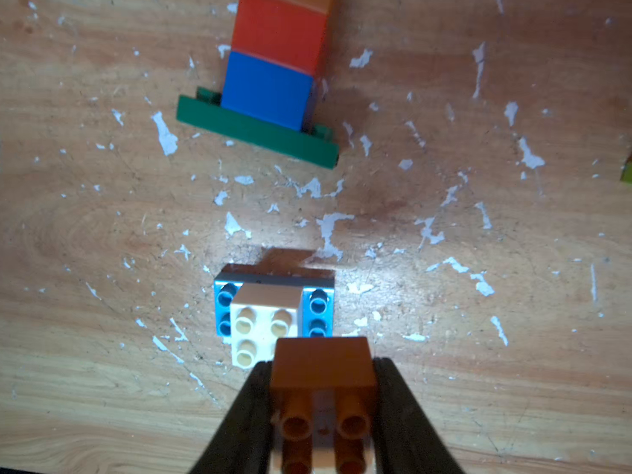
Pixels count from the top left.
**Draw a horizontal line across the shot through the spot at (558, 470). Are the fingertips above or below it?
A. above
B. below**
A

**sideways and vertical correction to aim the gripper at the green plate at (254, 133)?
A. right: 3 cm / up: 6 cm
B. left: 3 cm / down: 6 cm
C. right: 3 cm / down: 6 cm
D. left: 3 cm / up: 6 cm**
D

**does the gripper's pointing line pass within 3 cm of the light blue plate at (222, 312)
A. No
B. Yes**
A

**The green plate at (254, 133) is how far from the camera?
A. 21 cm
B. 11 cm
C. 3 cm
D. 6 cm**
B

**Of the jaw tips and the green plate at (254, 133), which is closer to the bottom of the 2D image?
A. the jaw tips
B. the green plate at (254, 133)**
A

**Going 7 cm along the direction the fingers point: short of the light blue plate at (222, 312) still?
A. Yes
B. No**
B

